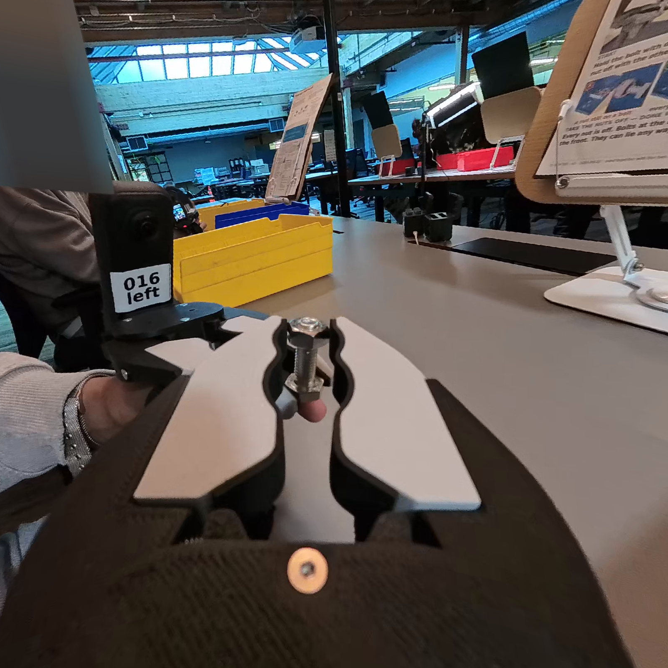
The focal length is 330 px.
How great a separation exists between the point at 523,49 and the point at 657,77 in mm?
1765

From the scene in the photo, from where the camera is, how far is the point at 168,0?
4.442 metres

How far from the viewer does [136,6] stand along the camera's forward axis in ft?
14.590

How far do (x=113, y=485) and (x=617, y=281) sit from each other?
58.2cm

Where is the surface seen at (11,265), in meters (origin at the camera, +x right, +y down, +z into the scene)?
(-0.842, -0.176, 0.814)

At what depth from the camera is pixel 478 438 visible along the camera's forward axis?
0.080m

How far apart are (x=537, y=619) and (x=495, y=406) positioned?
0.260 m

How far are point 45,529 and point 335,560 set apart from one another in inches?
2.00

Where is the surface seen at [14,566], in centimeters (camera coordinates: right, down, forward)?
(-25.4, 18.6, 24.4)

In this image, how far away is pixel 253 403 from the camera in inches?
3.32

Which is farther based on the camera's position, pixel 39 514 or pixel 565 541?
pixel 39 514

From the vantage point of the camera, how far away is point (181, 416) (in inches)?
3.10

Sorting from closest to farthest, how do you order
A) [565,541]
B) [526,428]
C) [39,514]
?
1. [565,541]
2. [526,428]
3. [39,514]

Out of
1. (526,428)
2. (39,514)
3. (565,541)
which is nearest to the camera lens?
(565,541)

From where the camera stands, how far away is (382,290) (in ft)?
1.810

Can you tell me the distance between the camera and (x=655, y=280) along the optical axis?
0.447 m

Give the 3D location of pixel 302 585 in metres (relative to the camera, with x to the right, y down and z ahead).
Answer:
(-0.005, 0.039, 0.051)

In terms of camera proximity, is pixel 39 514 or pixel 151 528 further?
pixel 39 514

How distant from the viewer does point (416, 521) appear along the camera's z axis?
0.210 feet

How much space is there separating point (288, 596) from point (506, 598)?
0.031m

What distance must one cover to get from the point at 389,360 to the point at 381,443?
1.32 inches

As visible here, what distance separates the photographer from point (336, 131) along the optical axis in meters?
1.642

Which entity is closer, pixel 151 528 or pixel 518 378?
pixel 151 528
